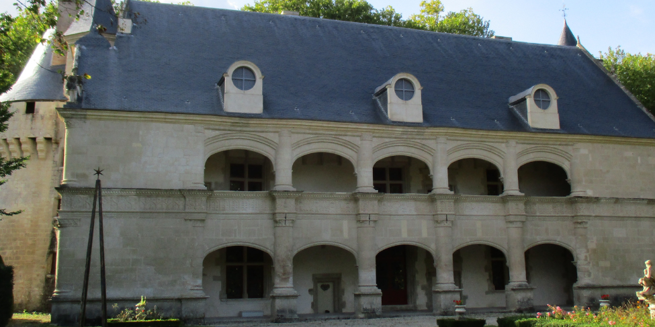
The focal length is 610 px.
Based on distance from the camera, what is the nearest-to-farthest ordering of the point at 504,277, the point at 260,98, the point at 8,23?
1. the point at 8,23
2. the point at 260,98
3. the point at 504,277

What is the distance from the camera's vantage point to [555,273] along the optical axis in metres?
22.8

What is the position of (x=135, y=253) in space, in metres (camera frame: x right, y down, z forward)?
(-5.42, 2.54, 17.15)

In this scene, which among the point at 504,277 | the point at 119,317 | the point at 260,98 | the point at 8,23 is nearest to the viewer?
the point at 8,23

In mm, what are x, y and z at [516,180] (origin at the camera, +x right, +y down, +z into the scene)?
(6459, 597, 20853)

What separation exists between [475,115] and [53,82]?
1540 centimetres

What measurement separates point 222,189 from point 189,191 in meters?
2.13

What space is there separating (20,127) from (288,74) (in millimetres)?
9686

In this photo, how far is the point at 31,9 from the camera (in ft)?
30.8

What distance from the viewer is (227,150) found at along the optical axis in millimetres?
19706

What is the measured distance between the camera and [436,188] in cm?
2000

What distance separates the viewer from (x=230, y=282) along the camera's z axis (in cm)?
1935

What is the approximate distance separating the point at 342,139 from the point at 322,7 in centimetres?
1561

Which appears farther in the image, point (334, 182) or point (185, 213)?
point (334, 182)

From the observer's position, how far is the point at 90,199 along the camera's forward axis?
17.1 m

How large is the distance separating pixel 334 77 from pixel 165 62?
579cm

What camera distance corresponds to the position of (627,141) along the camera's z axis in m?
22.2

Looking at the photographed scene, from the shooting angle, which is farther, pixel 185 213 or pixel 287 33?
pixel 287 33

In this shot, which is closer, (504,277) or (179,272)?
(179,272)

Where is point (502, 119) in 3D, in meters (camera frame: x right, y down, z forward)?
(6.23, -1.55, 21.67)

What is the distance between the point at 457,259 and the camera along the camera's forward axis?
2174cm

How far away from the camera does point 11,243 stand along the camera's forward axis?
827 inches

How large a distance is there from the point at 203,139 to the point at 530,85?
1320cm
